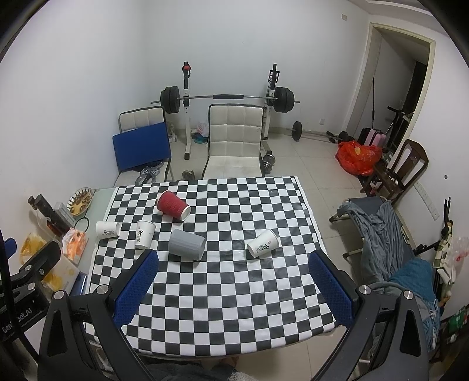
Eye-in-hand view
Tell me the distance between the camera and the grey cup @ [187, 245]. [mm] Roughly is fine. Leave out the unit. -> 506
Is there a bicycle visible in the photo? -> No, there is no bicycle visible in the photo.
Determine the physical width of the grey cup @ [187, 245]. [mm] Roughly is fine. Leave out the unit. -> 107
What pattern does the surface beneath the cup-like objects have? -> The surface has a black and white checkered pattern.
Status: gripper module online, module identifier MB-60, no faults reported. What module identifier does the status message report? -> MB-60
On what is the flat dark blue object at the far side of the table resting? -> On a cream-coloured chair
